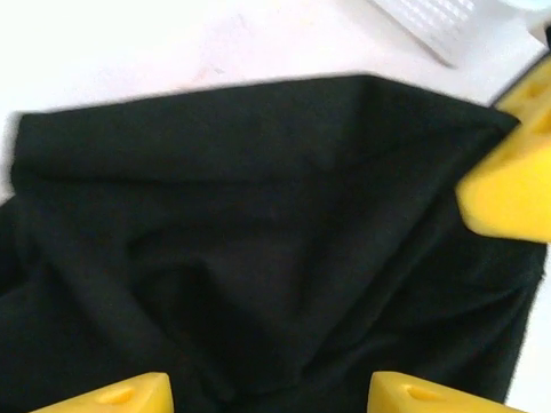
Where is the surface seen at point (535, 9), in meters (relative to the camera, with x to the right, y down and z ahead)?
(0.223, -0.169, 0.397)

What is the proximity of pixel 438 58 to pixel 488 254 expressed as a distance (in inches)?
16.75

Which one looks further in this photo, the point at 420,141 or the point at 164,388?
the point at 420,141

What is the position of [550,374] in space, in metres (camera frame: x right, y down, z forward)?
(0.196, 0.120, 0.318)

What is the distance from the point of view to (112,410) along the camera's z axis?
0.07m

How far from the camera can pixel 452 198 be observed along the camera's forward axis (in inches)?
5.06

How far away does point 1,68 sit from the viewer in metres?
0.37

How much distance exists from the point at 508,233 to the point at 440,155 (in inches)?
1.08

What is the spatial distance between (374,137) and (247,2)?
0.41 meters

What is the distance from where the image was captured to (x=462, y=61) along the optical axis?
49.2 cm

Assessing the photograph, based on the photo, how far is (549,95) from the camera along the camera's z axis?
0.414 feet

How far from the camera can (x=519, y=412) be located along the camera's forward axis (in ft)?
0.23

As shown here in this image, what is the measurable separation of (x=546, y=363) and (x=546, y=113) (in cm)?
27.5

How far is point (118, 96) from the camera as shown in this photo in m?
0.38

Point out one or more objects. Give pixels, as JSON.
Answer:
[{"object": "shirt", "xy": [240, 240]}]

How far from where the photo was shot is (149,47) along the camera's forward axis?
1.382 ft

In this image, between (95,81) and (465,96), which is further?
(465,96)

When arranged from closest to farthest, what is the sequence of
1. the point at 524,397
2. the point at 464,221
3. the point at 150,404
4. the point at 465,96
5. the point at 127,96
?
the point at 150,404 → the point at 464,221 → the point at 524,397 → the point at 127,96 → the point at 465,96
